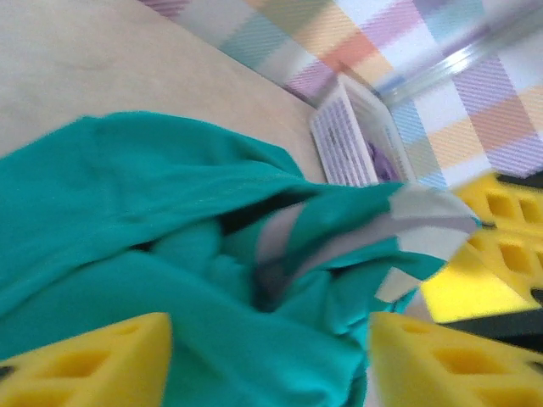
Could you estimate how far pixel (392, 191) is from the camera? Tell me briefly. The scene depth at pixel (392, 191) is 110 millimetres.
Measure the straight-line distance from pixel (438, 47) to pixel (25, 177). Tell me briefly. The 3D distance between pixel (438, 47) and pixel (25, 177) comes to 766 millimetres.
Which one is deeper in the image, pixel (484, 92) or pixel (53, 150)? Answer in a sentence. Between pixel (53, 150) and pixel (484, 92), the greater distance from the camera belongs to pixel (484, 92).
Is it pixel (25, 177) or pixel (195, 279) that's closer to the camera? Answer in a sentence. Of pixel (25, 177) and pixel (195, 279), the lower depth value goes to pixel (195, 279).
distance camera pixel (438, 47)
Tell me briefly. The camera's distance to pixel (438, 47) comes out to 677 millimetres.
